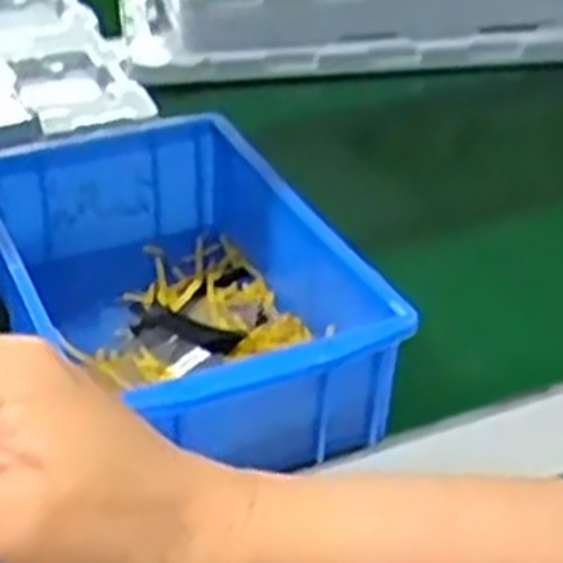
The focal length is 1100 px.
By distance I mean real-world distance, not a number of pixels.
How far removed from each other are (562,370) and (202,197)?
687 mm

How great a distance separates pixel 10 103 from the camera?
0.63m

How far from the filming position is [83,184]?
54.3 cm

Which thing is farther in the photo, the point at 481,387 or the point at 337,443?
the point at 481,387

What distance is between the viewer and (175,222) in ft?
1.91

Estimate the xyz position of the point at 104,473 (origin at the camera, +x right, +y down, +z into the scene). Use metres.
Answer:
(-0.046, 0.050, 0.282)

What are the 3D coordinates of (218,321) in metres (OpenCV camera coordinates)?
(-0.029, 0.018, 0.498)

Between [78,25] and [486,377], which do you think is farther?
[486,377]

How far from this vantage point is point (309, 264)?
0.49 meters

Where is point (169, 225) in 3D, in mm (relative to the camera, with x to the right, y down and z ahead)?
(-60, -30, 582)

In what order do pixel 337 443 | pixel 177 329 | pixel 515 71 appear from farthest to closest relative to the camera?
1. pixel 515 71
2. pixel 177 329
3. pixel 337 443

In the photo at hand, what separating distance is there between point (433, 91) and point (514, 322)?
1.132ft

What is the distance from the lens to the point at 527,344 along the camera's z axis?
1.14 m

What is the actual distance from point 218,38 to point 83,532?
1.813ft

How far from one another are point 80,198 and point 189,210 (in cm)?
6.3

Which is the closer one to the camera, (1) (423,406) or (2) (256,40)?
(2) (256,40)

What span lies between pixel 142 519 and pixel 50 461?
31 millimetres

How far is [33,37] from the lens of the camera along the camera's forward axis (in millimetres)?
845

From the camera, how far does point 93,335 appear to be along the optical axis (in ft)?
1.61

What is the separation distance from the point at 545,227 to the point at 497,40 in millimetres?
218

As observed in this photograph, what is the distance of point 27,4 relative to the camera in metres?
0.89

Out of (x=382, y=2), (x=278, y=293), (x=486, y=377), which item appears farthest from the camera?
(x=486, y=377)

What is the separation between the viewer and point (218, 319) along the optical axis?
0.50 meters
